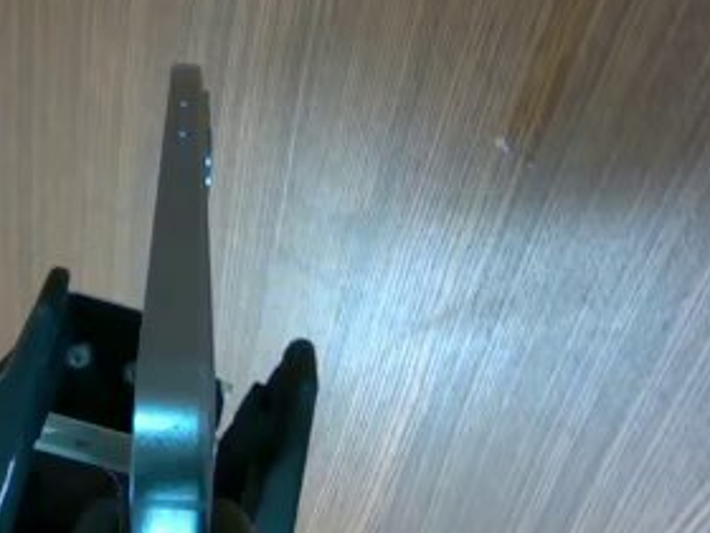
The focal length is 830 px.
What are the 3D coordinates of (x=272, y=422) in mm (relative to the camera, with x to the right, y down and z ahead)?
(-16, 30, 159)

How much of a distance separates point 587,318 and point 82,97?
0.998 ft

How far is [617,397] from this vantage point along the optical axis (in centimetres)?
40.5

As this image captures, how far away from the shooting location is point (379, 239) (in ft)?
1.402

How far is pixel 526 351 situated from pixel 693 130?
12.5 cm

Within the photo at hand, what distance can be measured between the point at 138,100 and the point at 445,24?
0.610ft

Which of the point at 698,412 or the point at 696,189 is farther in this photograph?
the point at 698,412

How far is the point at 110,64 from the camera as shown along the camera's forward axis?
18.03 inches

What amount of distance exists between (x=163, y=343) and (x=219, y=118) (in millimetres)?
367

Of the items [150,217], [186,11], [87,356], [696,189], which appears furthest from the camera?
[150,217]

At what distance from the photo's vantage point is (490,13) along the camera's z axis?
0.359 m

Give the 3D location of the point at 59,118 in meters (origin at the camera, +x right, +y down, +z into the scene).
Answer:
(-0.186, -0.094, 0.494)

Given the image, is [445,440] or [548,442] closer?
[548,442]

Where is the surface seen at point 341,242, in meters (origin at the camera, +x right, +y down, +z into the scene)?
(-0.009, -0.013, 0.438)

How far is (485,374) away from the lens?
43.2 centimetres

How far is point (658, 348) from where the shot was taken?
0.388 metres

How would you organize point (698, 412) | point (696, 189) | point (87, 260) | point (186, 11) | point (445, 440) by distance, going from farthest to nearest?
point (87, 260) → point (445, 440) → point (186, 11) → point (698, 412) → point (696, 189)

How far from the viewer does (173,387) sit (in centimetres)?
8.3

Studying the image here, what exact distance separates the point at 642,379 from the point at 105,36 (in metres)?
0.325

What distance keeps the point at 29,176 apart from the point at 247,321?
0.609 ft

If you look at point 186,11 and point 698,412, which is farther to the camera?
point 186,11

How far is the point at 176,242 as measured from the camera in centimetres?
10.0

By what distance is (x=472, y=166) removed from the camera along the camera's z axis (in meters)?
0.390
